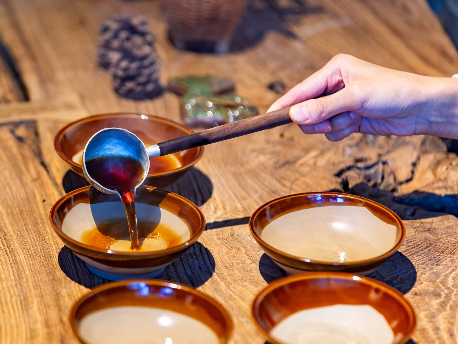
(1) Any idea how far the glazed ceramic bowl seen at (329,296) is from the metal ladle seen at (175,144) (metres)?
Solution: 0.211 metres
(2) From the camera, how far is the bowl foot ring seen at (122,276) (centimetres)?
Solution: 76.3 centimetres
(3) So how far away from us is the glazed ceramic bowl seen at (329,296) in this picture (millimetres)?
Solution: 715 millimetres
